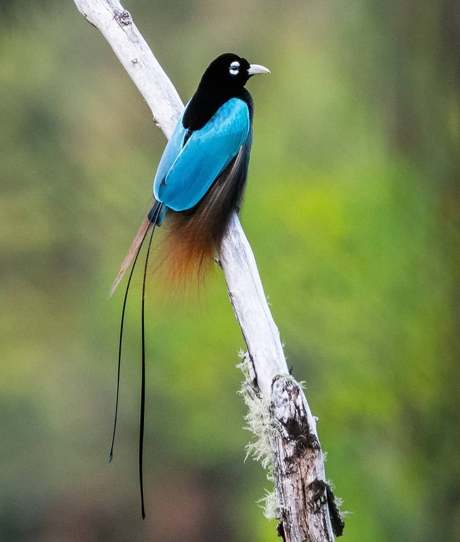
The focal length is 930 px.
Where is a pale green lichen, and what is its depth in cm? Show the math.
Position in the image: (261, 433)
Edge pixels: (241, 350), (274, 518)
Size in the image = sqrt((274 - 241)^2 + (518 - 350)^2) = 171 px
True size: about 21.0 cm
Depth = focal length * true size / size in the image = 930 * 21.0 / 171 = 114.2 cm
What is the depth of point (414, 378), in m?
1.43
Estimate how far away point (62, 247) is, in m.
1.44
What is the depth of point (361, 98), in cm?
144.9
